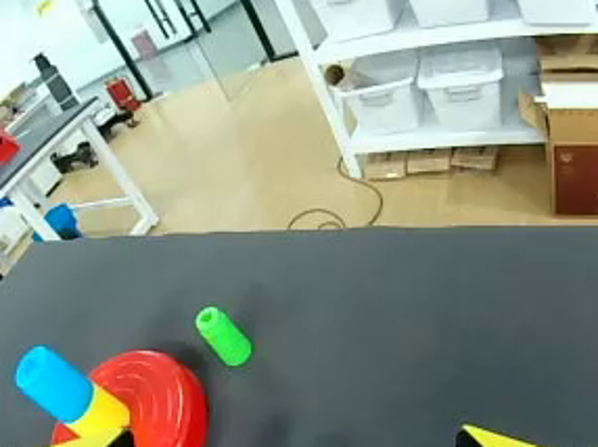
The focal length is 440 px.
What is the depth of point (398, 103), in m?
1.546
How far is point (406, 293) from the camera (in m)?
0.367
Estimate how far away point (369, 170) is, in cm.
178.5
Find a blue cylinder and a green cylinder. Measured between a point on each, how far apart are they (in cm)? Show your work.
Blue cylinder: at (49, 379), depth ≈ 29.3 cm
Green cylinder: at (216, 326), depth ≈ 35.1 cm
Gap in the image plane ≈ 13.2 cm
Depth gap = 35.1 - 29.3 = 5.8 cm
Distance = sqrt(gap in the image plane^2 + depth gap^2) = sqrt(13.2^2 + 5.8^2) = 14.4 cm
